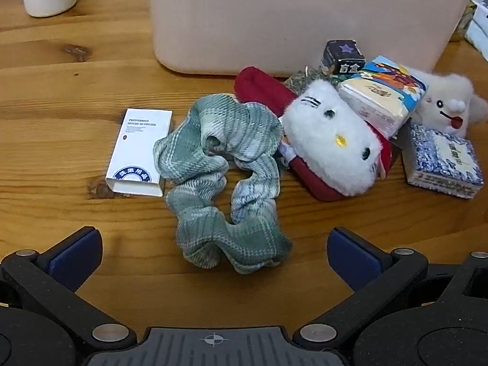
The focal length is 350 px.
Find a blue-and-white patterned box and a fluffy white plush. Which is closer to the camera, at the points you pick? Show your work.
Blue-and-white patterned box: at (440, 161), depth ≈ 21.2 cm
Fluffy white plush: at (335, 142), depth ≈ 18.0 cm
Compare the depths: 18.0 < 21.2
Answer: fluffy white plush
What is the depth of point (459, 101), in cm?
23.0
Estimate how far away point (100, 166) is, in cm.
21.7
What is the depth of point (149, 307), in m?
0.160
